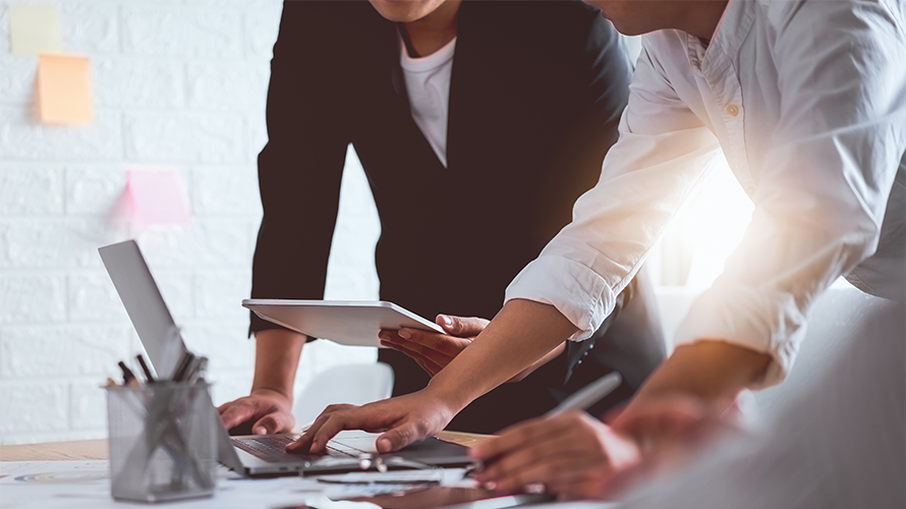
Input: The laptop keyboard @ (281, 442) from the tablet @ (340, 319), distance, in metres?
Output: About 0.14 meters
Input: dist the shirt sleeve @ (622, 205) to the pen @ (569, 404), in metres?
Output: About 0.42 meters
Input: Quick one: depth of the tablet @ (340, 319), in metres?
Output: About 1.40 meters
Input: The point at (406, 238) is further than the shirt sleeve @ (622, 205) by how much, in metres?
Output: About 0.54 meters
